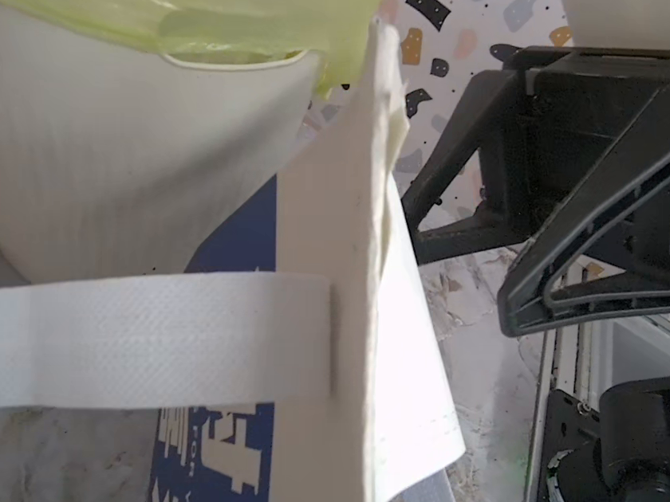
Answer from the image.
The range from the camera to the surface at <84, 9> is 0.242m.
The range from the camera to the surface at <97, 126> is 0.296m.
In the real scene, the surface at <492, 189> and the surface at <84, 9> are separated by 0.187m, point to point.
